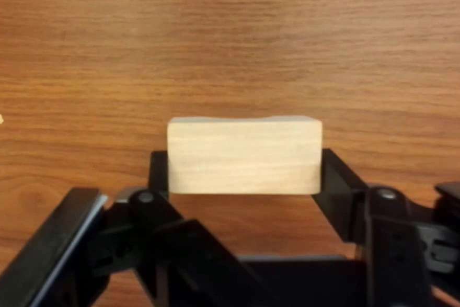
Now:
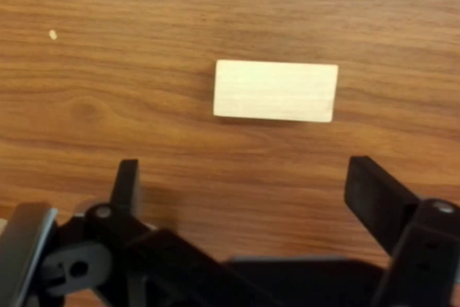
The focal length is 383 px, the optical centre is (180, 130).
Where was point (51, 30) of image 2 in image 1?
out of view
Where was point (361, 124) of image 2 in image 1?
hidden
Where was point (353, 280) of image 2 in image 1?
on the gripper
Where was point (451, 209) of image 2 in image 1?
on the gripper
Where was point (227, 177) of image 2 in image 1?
hidden
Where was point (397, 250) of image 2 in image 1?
on the gripper
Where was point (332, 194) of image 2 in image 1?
hidden
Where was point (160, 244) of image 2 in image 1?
on the gripper
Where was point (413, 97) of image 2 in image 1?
[401, 166]
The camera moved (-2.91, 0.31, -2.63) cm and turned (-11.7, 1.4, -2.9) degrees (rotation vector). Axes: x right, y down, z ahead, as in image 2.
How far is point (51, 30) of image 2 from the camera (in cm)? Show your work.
In image 1: out of view, so can't triangulate
Depth ≈ 24.0 cm
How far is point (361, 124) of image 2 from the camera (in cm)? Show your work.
In image 1: hidden, so can't triangulate
Depth ≈ 23.1 cm
